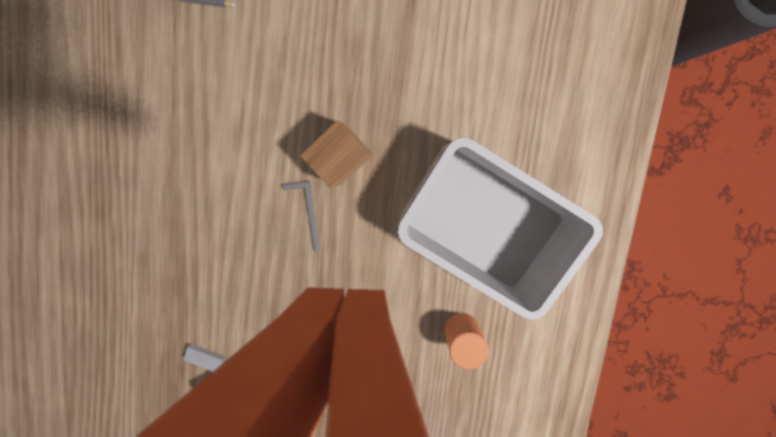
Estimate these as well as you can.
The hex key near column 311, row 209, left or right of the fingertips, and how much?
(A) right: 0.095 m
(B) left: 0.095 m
(B)
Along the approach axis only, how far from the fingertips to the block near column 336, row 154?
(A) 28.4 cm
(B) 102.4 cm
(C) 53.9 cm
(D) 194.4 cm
(A)
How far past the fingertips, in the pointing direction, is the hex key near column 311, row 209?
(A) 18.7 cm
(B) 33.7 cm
(B)
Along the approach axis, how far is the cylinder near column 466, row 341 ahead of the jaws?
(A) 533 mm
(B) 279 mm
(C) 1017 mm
(B)
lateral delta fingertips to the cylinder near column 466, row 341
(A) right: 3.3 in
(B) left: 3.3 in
(A)
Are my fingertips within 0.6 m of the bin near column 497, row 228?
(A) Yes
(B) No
(A)
